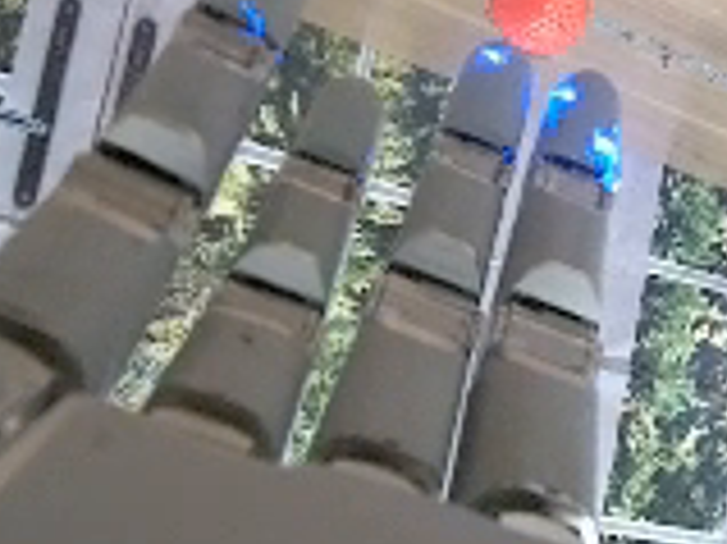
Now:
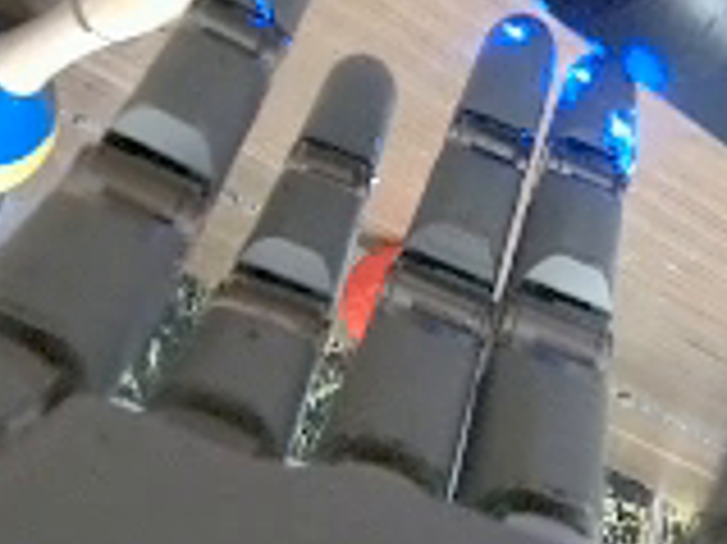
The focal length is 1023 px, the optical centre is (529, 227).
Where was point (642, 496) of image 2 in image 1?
out of view
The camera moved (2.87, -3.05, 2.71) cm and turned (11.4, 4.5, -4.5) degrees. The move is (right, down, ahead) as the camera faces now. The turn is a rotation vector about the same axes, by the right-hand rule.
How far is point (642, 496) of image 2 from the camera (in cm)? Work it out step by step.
Match in image 1: out of view, so can't triangulate
Estimated depth ~ 86.0 cm
